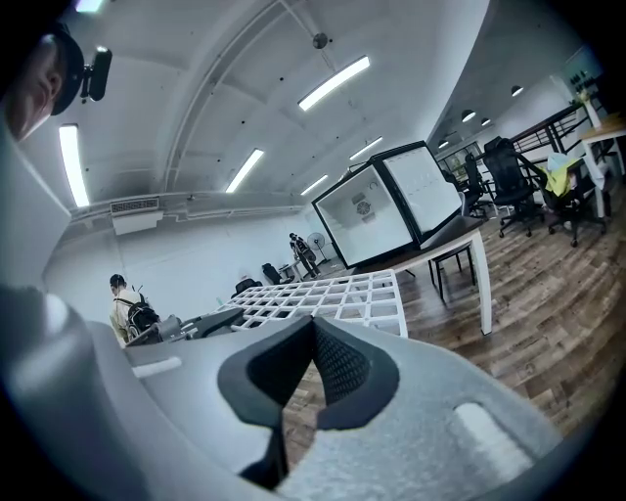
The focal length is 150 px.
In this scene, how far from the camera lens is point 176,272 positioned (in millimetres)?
2395

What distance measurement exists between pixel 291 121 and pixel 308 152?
1.490 m

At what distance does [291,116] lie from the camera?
8.366 feet

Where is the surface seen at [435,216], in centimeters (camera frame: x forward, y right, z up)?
(55.7, 56.2, 13.0)

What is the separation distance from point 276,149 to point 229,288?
3.655 metres

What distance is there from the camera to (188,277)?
8.368ft

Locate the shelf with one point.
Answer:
(323,298)

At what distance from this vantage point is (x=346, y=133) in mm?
3867

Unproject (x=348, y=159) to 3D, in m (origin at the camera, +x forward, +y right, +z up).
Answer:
(4.628, 1.226, 2.948)

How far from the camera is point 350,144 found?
433.9 centimetres

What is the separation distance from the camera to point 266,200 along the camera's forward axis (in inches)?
183.41

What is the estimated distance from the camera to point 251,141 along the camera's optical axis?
2.713 metres

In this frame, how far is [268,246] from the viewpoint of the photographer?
14.706 feet

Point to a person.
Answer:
(125, 307)

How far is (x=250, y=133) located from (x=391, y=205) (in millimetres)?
3212

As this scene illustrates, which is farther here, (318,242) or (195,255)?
(318,242)

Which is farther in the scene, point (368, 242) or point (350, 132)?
point (350, 132)

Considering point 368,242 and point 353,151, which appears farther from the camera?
point 353,151

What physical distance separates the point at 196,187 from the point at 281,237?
2982 millimetres
